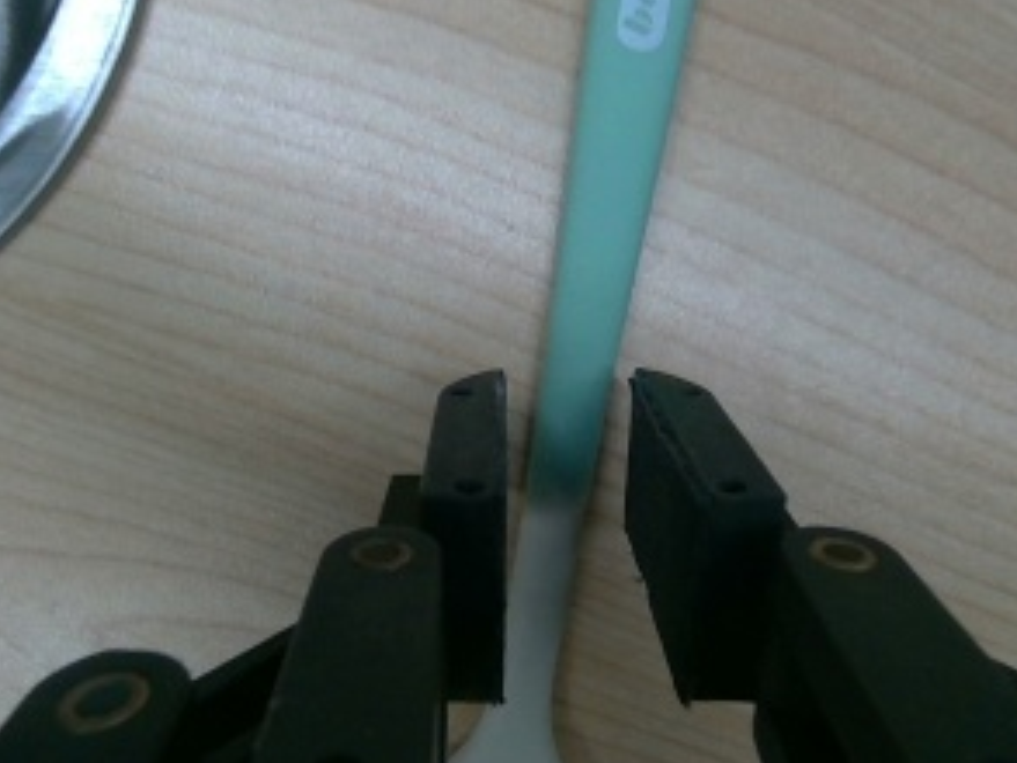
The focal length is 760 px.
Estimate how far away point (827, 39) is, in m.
0.115
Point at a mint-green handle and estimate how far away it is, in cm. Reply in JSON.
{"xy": [626, 81], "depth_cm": 10.7}
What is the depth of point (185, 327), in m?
0.115
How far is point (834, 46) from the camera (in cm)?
11.5
